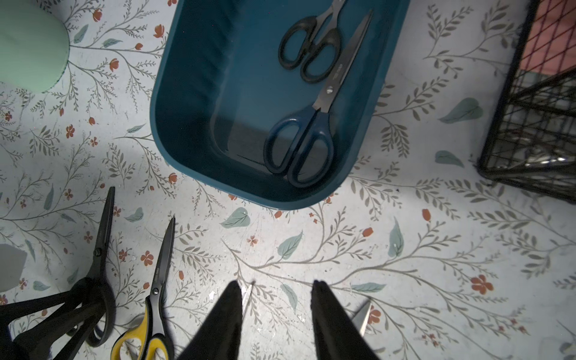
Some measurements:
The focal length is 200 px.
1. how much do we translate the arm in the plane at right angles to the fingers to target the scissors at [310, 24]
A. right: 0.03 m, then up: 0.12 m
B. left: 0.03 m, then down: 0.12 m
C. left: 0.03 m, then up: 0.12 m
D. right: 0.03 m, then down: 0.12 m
A
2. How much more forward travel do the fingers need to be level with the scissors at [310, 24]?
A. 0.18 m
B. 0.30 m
A
